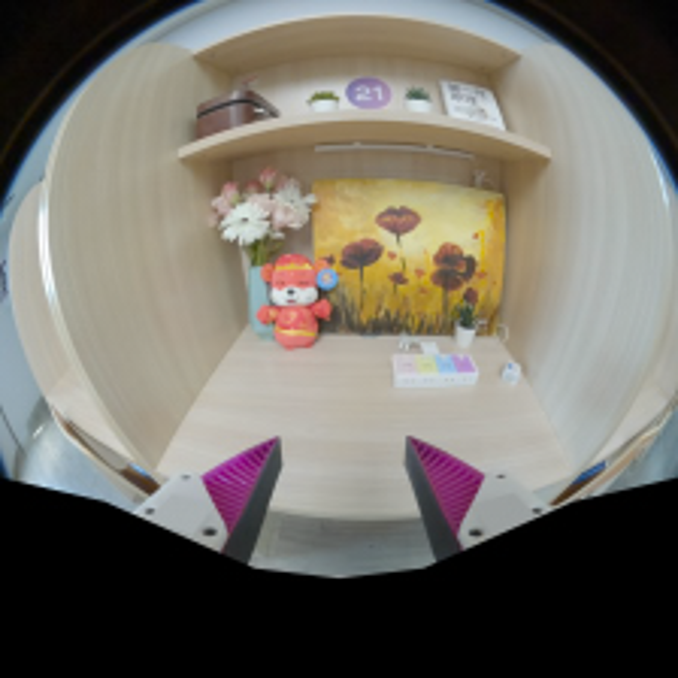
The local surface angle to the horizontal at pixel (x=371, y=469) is 0 degrees.
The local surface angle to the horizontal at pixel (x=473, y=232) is 79 degrees.
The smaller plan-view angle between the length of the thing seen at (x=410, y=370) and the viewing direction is 84 degrees.
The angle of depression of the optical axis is 32 degrees.
